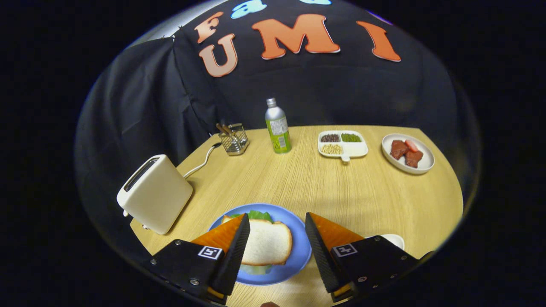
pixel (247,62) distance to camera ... 54.5 cm
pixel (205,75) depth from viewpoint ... 68.6 cm
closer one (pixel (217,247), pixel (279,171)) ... pixel (217,247)
